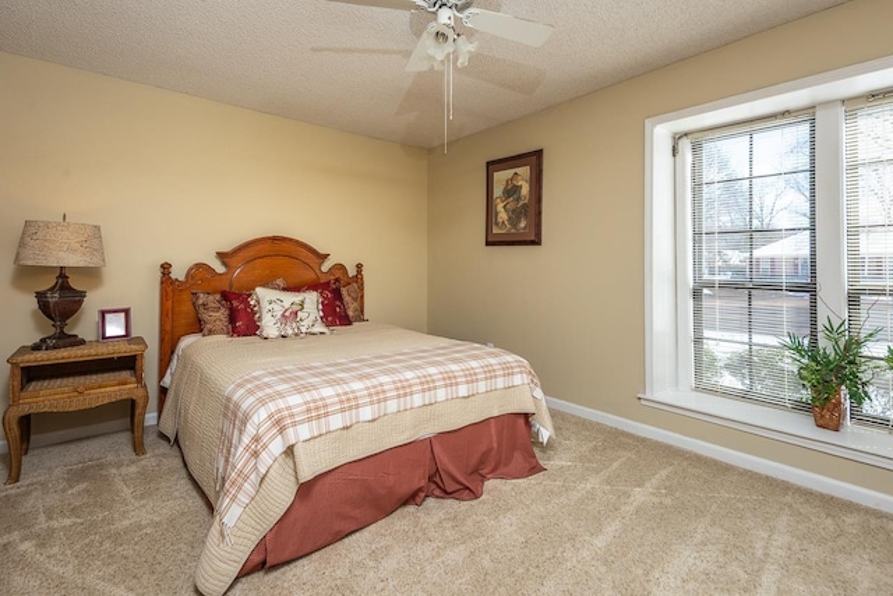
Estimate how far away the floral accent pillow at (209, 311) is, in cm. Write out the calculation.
Endpoints: (210, 292), (210, 335)
True span ~ 31.9 cm
Span in pixels = 335 - 292 = 43 px
Focal length ~ 440 px
Distance = focal length * true span / span in pixels = 440 * 31.9 / 43 = 326.4 cm
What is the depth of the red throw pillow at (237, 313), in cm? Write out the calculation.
Endpoints: (236, 291), (245, 336)
True span ~ 33.1 cm
Span in pixels = sqrt((245 - 236)**2 + (336 - 291)**2) = 46 px
Distance = focal length * true span / span in pixels = 440 * 33.1 / 46 = 316.6 cm
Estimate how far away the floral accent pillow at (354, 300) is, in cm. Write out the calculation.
Endpoints: (348, 283), (358, 322)
True span ~ 36.4 cm
Span in pixels = sqrt((358 - 348)**2 + (322 - 283)**2) = 40 px
Distance = focal length * true span / span in pixels = 440 * 36.4 / 40 = 400.4 cm
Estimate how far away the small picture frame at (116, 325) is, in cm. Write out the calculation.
Endpoints: (114, 308), (114, 340)
True span ~ 21.8 cm
Span in pixels = 340 - 308 = 32 px
Distance = focal length * true span / span in pixels = 440 * 21.8 / 32 = 299.8 cm
